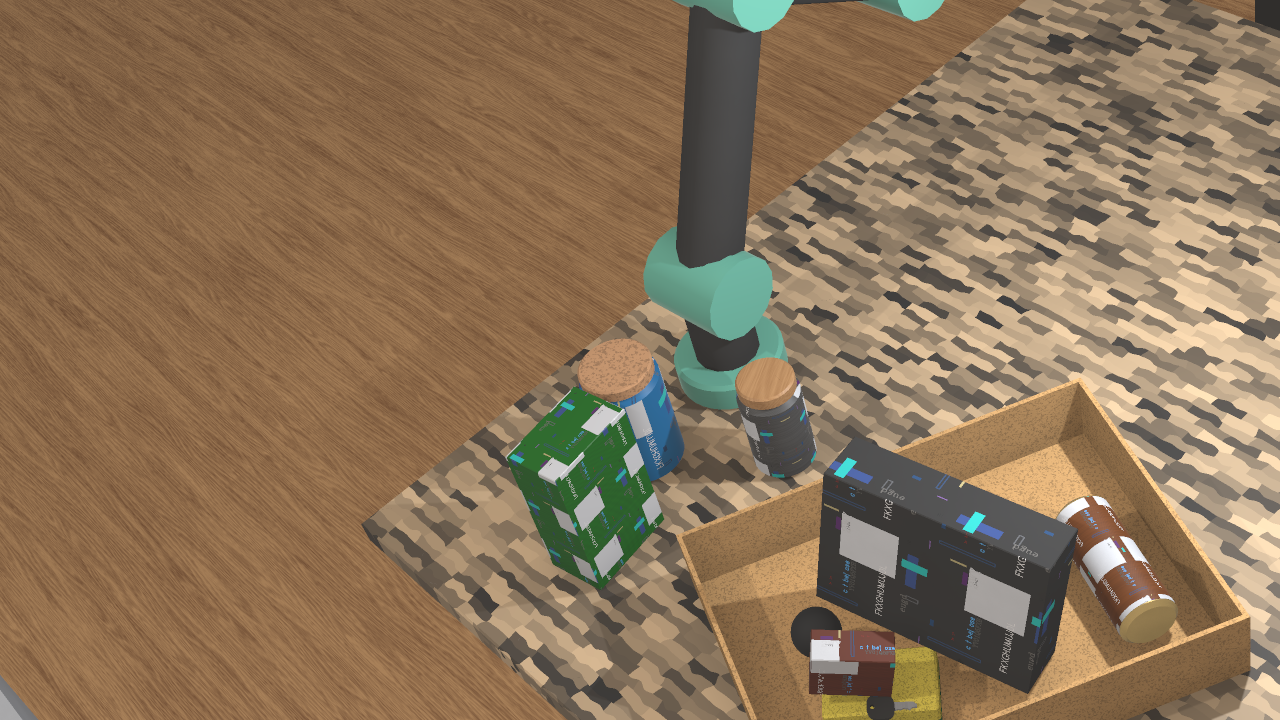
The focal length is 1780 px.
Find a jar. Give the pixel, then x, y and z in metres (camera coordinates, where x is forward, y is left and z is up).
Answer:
[639, 397], at (1.702, 0.000, -0.036)

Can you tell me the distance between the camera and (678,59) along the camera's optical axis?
3.510m

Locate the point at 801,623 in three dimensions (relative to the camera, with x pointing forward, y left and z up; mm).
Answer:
(1537, -139, -227)

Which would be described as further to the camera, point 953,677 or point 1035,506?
point 1035,506

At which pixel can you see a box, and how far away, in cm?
(586,487), 162.8 cm

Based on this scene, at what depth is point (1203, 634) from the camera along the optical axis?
1.424m

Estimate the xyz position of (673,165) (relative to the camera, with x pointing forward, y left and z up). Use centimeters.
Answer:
(328.1, -6.2, 35.8)

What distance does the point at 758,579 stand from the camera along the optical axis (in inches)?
65.42

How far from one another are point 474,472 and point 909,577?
539mm

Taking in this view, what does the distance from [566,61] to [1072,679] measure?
7.620 feet

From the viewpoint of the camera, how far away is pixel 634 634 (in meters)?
1.656

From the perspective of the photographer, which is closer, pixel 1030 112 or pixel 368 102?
pixel 1030 112

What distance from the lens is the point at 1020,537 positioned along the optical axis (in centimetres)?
142.1

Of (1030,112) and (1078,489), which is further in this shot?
(1030,112)

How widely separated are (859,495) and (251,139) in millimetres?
2478

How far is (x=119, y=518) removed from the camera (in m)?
2.980

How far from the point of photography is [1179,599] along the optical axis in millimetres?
1537

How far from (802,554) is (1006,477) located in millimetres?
205

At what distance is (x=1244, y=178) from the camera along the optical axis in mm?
1880
